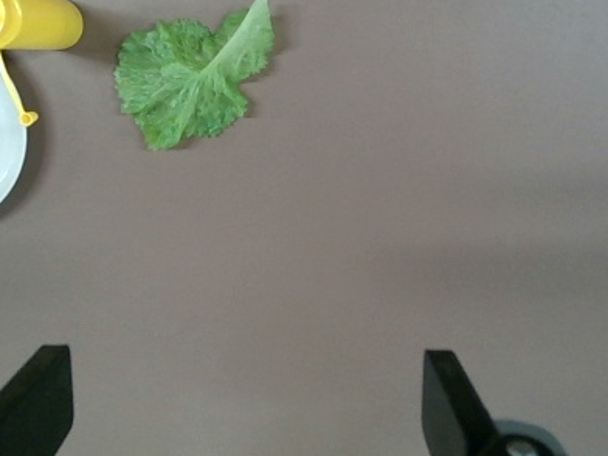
**Question:** Is the leaf neither left of the centre nor in the exact middle of the photo?
[A] no [B] yes
**Answer:** [A] no

**Question:** If air were blown at the leaf from the photo's middle outward, which way would the leaf be pushed, left or right?
[A] right [B] left
**Answer:** [B] left

